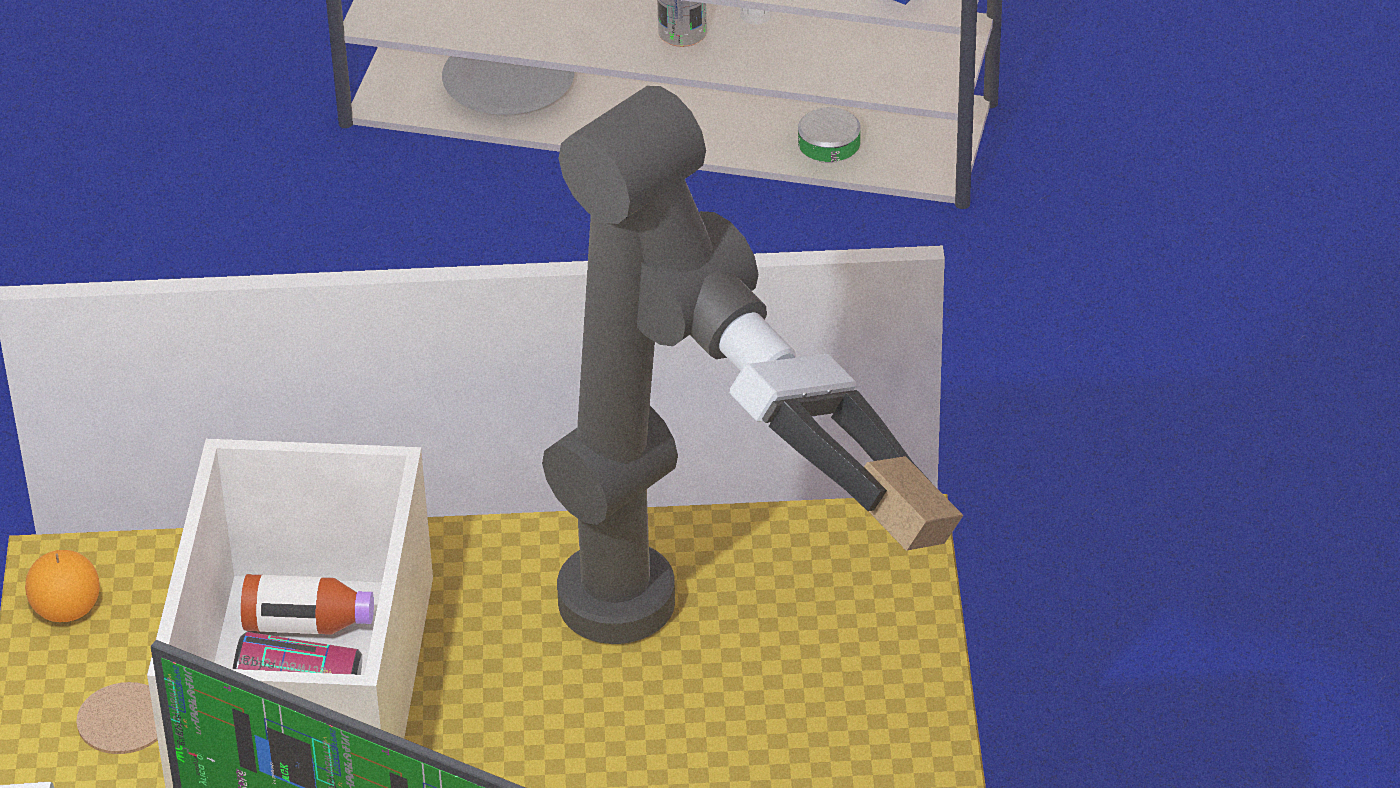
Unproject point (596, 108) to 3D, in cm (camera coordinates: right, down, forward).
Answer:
(-14.2, -39.3, 544.9)

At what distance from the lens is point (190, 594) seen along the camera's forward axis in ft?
11.631

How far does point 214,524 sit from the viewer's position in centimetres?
364.5

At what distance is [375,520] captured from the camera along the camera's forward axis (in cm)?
368.7

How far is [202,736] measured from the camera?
9.972 feet

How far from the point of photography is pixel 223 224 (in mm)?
5299

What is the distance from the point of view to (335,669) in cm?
352.6

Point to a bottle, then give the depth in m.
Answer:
(302, 604), 3.659 m

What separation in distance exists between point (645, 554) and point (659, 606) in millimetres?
53

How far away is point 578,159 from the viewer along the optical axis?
10.792 ft

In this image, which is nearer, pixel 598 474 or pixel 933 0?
pixel 598 474

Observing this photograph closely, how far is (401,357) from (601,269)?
57.6cm

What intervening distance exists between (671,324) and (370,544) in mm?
479

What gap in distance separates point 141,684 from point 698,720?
1.692 feet

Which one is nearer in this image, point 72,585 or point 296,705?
point 296,705

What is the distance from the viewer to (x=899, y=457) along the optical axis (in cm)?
330.5

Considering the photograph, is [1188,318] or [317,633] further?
[1188,318]

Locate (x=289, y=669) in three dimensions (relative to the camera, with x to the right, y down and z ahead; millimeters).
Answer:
(-365, 245, 3523)
